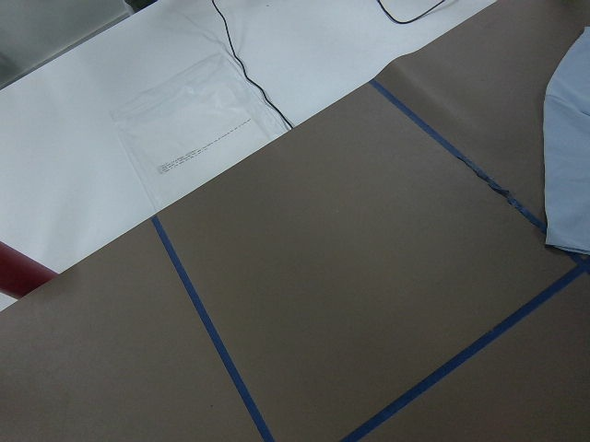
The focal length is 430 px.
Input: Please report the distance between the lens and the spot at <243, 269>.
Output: 56.8 centimeters
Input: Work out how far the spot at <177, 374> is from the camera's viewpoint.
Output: 51.8 centimeters
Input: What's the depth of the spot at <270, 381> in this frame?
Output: 49.3 centimeters
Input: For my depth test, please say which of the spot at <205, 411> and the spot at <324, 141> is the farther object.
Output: The spot at <324, 141>
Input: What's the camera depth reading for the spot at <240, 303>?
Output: 54.6 centimeters
